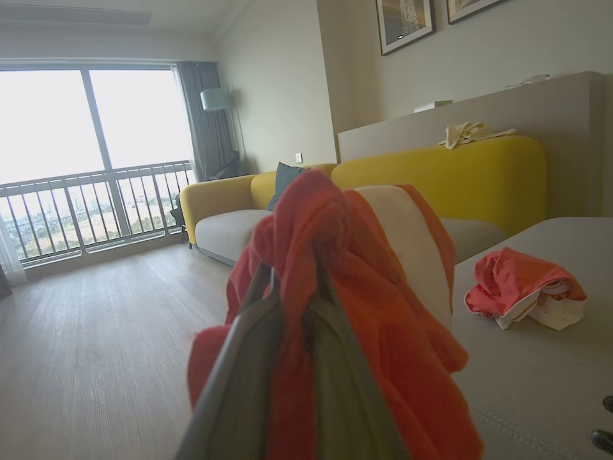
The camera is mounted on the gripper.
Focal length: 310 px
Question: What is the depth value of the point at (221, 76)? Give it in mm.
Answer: 3443

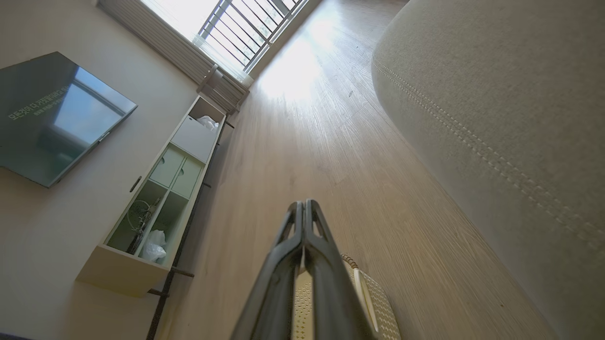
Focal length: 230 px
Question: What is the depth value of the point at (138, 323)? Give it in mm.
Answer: 1333

